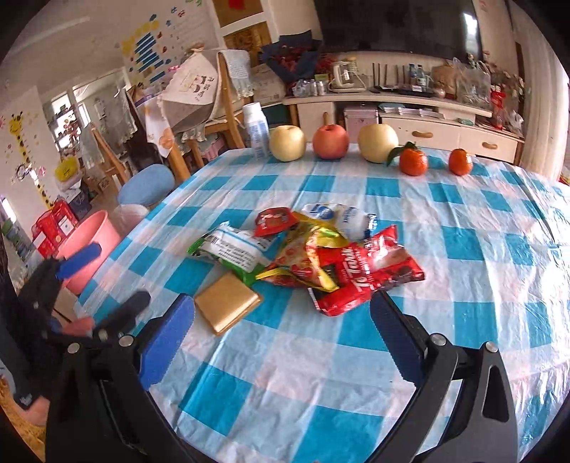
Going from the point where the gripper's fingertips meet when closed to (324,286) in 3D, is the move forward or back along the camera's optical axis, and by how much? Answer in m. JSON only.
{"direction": "forward", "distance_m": 0.060}

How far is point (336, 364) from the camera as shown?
152 mm

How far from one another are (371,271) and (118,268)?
1.292 ft

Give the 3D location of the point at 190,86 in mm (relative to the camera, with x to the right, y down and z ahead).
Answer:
(-549, -874, 1009)

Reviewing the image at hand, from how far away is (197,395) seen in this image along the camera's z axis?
145mm

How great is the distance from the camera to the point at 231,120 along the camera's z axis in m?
1.293

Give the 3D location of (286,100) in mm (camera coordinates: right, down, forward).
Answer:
(35, -890, 1276)

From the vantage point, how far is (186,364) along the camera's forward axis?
17.1 centimetres

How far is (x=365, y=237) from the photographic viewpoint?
235mm

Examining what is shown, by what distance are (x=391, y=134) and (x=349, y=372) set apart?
380mm

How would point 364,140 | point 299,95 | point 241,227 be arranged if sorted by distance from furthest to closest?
point 299,95, point 364,140, point 241,227

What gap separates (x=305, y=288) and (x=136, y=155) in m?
1.846

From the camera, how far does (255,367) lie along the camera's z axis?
163 mm

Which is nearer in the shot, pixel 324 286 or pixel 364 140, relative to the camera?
pixel 324 286

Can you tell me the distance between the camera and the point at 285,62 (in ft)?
3.648

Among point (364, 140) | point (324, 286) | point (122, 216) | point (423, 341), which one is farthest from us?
point (122, 216)

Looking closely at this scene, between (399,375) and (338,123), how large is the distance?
4.867 feet

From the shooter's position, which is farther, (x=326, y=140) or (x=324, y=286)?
(x=326, y=140)

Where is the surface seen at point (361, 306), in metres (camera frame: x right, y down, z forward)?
(0.075, 0.070, 0.187)

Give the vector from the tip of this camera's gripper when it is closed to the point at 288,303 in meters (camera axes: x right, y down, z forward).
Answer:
(0.006, 0.033, 0.079)

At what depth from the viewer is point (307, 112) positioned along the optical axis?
1.286 meters

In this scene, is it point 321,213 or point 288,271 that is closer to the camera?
point 288,271

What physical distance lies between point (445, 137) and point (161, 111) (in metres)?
1.797

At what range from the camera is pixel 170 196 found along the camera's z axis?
0.449m

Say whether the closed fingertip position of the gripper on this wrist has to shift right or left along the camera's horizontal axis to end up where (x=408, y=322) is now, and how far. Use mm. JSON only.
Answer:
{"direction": "right", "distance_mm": 52}

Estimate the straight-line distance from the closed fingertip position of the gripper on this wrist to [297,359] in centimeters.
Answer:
8.0

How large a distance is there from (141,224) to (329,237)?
1.240 feet
